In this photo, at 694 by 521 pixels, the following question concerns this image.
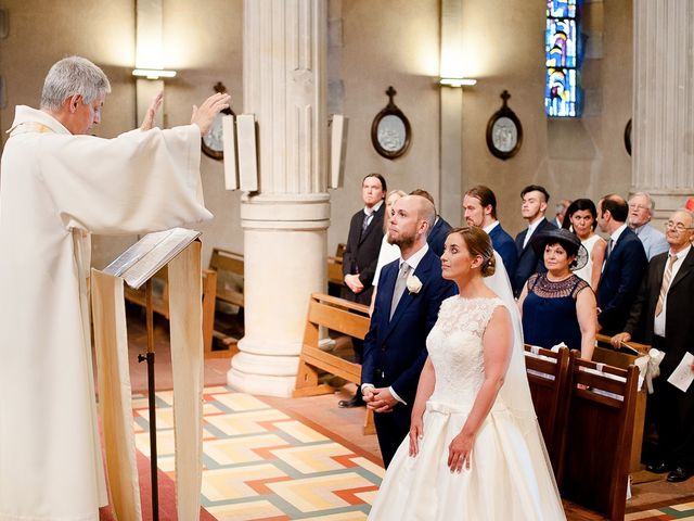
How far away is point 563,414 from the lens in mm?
5824

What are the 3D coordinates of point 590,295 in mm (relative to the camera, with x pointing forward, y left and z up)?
(6160, -1393, -202)

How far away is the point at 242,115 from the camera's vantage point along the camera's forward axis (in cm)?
880

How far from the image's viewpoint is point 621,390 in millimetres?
5453

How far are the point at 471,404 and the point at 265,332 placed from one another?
4.43 metres

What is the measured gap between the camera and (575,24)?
16.2 metres

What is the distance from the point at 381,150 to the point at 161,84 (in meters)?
3.08

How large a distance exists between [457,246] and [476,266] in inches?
5.1

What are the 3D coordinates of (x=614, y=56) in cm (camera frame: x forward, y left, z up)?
(1591, -395, 300)

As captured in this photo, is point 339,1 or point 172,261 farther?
point 339,1

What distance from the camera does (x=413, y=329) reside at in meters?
5.12

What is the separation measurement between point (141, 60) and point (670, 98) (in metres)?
6.22

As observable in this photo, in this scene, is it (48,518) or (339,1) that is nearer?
(48,518)

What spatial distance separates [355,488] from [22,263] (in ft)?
10.0

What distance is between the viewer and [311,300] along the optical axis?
884 centimetres

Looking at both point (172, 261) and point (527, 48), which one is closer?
point (172, 261)

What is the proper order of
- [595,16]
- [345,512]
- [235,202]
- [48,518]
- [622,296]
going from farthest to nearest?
1. [595,16]
2. [235,202]
3. [622,296]
4. [345,512]
5. [48,518]

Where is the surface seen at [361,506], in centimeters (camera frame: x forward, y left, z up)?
(606, -8, -138)

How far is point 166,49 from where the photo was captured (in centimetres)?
1295

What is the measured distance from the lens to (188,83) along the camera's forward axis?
13.1m

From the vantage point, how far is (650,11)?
32.1ft

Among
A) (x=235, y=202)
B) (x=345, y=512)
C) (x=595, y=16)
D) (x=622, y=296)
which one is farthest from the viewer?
(x=595, y=16)

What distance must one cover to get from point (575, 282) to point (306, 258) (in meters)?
3.16
